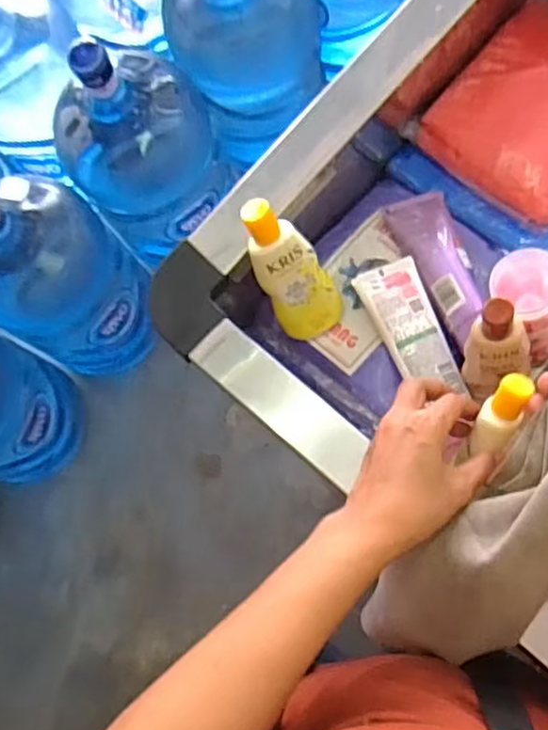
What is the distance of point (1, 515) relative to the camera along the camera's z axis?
59.27 inches

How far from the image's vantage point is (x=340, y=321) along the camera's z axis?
0.60 metres

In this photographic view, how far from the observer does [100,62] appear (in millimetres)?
1133

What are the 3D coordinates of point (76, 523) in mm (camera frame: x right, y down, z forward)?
(-432, 357, 1487)

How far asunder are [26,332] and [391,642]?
3.627 feet

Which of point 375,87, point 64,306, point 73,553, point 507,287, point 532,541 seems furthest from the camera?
point 73,553

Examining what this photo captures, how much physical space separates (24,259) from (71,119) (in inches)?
9.71

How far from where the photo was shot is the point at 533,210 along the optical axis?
59.3 cm

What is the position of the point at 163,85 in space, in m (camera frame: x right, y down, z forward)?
(-0.176, -0.450, 1.232)

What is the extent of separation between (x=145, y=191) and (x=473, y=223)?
0.83 meters

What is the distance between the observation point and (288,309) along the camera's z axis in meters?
0.57

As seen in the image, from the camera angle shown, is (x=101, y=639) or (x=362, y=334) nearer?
(x=362, y=334)

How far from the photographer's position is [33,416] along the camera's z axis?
1.33 metres

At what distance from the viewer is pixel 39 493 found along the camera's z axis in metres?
1.49

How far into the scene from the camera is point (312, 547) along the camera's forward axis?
393 mm

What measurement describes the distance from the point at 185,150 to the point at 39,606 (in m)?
0.98

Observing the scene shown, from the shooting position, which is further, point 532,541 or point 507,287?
point 507,287

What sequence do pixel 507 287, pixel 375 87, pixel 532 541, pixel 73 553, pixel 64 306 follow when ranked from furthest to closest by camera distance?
pixel 73 553
pixel 64 306
pixel 375 87
pixel 507 287
pixel 532 541

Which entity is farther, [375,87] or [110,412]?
[110,412]

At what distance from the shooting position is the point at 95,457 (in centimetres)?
152.8

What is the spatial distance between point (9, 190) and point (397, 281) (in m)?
1.02

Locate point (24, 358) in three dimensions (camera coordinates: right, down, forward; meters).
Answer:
(-0.468, -0.001, 1.345)

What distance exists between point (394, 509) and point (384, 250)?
11.44 inches
